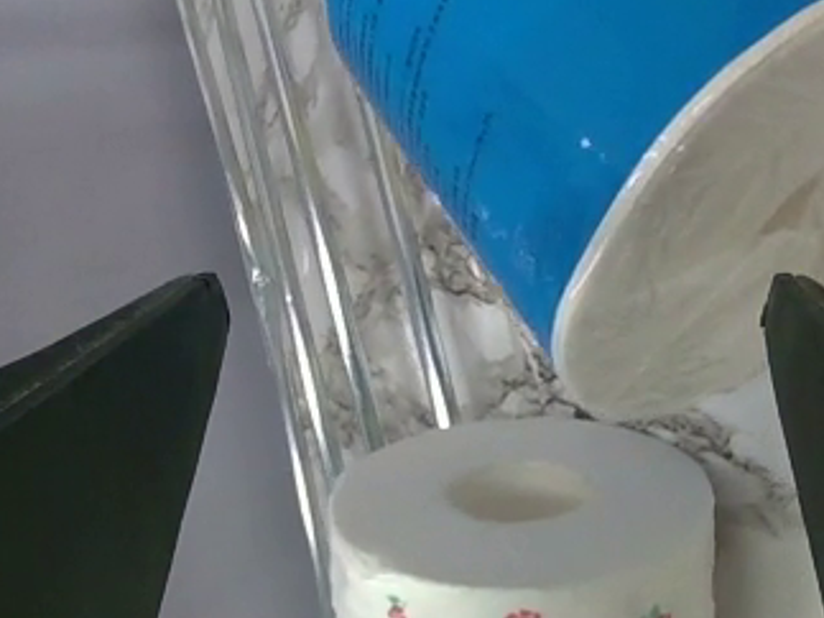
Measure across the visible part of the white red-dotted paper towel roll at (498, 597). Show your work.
True size ≈ 9.9 cm
Opposite edges: (335, 597), (713, 597)
Size in pixels = 713 - 335 = 378 px
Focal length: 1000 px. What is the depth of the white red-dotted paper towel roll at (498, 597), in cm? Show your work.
Depth = focal length * true size / size in pixels = 1000 * 9.9 / 378 = 26.2 cm
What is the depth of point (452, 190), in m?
0.189
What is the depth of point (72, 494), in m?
0.102
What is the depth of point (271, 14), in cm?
49.5
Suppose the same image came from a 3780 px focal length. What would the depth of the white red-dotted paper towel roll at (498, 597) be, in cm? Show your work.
Depth = focal length * true size / size in pixels = 3780 * 9.9 / 378 = 99.0 cm
